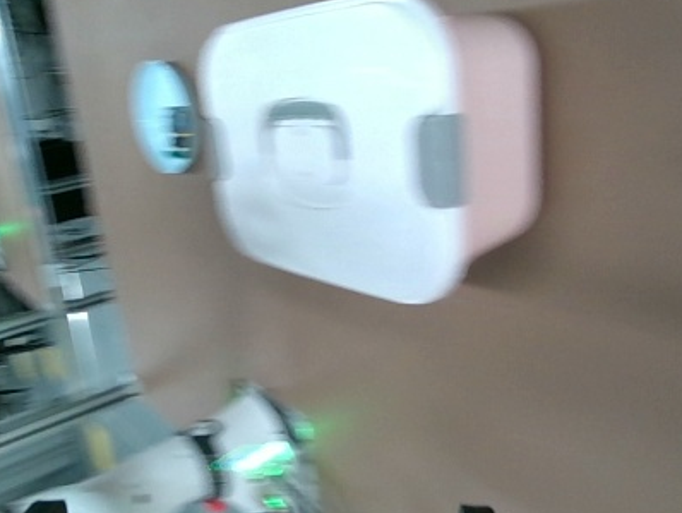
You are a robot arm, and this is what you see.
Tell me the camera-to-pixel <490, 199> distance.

53.8 centimetres

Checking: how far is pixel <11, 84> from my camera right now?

193.5 centimetres

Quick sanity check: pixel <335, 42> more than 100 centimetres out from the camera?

no

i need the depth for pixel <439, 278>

52.4 centimetres

